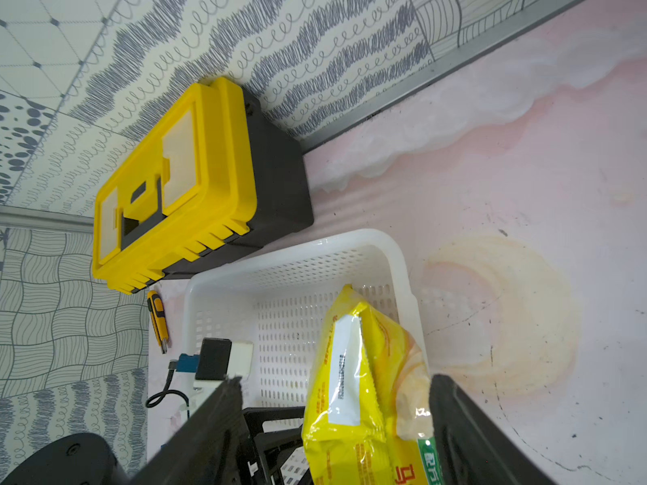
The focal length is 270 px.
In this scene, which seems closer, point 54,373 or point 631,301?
point 631,301

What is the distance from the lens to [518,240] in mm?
264

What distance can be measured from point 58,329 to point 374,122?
768 millimetres

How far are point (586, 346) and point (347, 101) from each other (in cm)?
38.2

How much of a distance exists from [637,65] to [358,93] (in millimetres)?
285

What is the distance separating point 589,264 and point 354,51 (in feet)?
1.052

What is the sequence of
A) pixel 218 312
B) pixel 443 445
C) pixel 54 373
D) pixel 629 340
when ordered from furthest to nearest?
pixel 54 373 > pixel 218 312 > pixel 629 340 > pixel 443 445

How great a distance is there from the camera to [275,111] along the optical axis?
1.327 ft

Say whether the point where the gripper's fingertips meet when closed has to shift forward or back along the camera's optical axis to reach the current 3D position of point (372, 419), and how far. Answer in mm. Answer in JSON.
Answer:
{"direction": "forward", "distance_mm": 56}

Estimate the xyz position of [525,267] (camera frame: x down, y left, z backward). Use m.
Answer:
(0.023, -0.198, -0.259)

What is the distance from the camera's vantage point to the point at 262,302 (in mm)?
467

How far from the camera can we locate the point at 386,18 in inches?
11.48

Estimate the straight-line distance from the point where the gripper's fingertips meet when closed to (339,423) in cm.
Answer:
8.1

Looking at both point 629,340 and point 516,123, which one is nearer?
point 629,340

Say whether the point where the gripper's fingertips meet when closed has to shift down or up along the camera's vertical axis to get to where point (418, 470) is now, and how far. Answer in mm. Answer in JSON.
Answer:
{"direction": "down", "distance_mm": 82}

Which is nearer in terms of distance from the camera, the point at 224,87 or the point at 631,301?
the point at 631,301

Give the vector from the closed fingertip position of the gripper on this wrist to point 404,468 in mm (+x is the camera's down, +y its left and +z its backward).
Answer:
(79, -45, -69)

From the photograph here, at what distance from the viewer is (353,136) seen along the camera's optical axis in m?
0.396

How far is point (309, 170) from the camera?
17.26 inches

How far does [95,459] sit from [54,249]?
67.5cm

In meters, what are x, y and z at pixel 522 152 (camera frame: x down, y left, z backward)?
(-0.087, -0.204, -0.269)

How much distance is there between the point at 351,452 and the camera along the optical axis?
0.532 feet

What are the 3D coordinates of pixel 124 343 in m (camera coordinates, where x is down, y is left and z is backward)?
(0.235, 0.499, -0.706)

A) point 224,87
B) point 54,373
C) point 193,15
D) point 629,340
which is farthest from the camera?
point 54,373

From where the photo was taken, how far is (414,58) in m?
0.342

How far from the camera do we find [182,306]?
62.6 centimetres

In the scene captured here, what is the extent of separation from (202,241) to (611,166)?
16.47 inches
